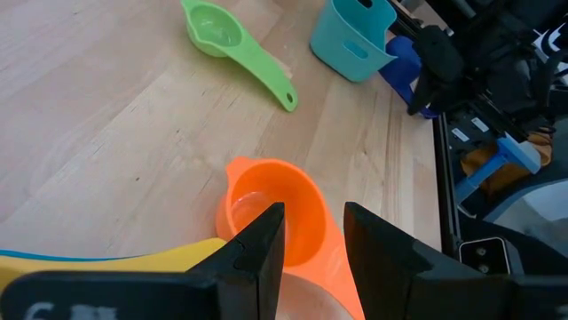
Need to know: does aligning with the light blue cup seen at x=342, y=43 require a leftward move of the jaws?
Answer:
No
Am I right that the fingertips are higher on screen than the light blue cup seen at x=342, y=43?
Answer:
No
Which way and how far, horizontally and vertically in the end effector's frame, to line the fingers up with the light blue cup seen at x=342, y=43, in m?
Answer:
right: 0.053 and up: 0.073
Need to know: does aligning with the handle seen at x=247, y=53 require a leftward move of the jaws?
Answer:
Yes
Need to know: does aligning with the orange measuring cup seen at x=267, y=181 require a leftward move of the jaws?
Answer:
Yes
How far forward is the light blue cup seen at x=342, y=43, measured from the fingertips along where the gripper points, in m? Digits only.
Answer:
0.262
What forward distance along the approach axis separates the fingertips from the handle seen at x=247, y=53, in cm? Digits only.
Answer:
18.5
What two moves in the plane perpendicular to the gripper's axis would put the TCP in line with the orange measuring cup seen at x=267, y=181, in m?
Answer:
left: 0.024 and down: 0.027
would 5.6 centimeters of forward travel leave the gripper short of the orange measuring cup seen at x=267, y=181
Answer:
Yes
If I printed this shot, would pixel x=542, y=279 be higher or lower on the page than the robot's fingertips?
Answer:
Lower
